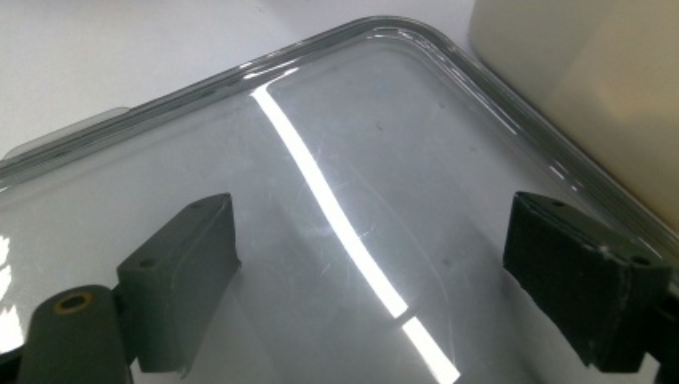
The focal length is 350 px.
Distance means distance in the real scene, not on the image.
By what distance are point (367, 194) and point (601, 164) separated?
80mm

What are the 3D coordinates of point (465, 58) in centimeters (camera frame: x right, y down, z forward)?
(5.3, -5.5, 14.4)

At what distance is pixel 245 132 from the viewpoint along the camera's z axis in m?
0.127

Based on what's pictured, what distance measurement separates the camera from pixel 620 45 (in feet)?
0.310

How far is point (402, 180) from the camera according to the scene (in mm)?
119

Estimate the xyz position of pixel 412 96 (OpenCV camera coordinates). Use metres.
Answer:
(0.029, -0.037, 0.137)

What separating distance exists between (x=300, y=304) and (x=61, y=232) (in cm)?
7.9

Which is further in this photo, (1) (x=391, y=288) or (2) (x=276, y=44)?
(2) (x=276, y=44)

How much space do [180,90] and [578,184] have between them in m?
0.151

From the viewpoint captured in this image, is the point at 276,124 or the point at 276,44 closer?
the point at 276,124

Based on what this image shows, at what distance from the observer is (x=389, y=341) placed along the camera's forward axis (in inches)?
3.70

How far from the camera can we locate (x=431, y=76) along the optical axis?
0.142 m

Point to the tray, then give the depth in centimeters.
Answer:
(321, 40), 15.1 centimeters

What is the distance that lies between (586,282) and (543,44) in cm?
8.6

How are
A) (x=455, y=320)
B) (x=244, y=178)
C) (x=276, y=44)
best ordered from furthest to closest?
(x=276, y=44), (x=244, y=178), (x=455, y=320)

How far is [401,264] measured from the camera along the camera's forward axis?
104 mm

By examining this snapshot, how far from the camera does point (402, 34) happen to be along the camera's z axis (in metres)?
0.153

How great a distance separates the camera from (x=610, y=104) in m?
0.105
